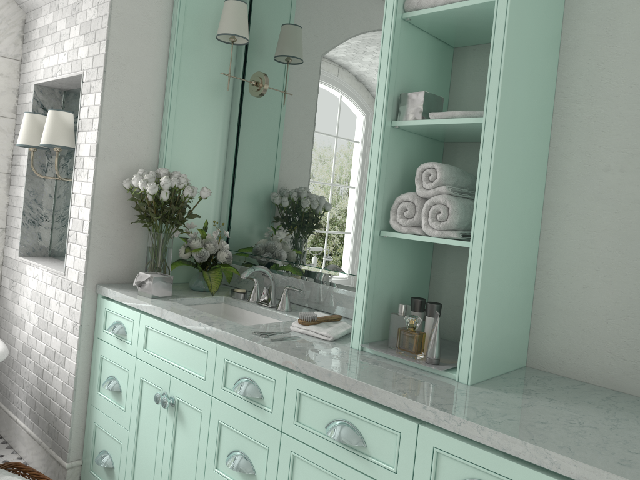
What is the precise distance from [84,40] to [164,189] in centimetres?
100

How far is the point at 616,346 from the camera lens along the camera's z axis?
1879 millimetres

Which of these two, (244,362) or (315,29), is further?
(315,29)

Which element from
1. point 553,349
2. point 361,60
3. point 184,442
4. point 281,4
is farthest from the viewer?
point 281,4

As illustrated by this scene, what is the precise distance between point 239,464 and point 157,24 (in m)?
2.28

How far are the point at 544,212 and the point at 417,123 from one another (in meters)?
0.59

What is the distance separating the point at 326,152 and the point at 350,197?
29 cm

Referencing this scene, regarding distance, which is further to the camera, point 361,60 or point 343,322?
point 361,60

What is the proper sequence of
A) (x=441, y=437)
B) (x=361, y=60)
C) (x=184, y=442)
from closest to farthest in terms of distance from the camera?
(x=441, y=437)
(x=184, y=442)
(x=361, y=60)

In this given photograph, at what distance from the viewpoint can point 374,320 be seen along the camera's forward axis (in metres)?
2.12

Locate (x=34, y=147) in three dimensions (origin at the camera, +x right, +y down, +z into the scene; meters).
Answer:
(-1.72, -0.42, 3.34)

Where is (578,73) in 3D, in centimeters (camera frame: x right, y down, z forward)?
(94, -52, 201)

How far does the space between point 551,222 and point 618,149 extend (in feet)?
1.11

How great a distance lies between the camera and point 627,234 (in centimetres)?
188

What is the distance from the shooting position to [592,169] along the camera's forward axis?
6.44 feet

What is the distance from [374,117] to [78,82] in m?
2.05

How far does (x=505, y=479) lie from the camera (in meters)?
1.38

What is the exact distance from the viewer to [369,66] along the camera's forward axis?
2676mm

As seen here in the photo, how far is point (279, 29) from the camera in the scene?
3.14 m

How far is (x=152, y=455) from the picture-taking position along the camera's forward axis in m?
2.48

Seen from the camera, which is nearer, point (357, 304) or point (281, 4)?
point (357, 304)

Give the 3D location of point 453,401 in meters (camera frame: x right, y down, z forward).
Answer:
(0.38, 0.53, 1.59)

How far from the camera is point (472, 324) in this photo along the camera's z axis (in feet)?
5.80
